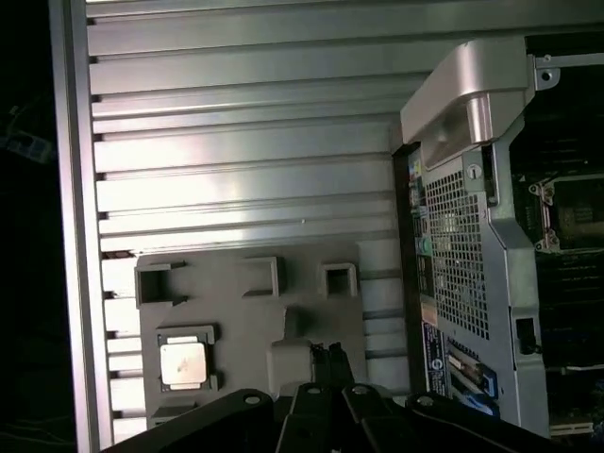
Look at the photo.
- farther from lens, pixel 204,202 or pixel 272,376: pixel 204,202
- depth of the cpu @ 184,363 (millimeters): 350
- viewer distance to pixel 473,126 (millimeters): 218
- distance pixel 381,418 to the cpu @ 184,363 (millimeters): 299
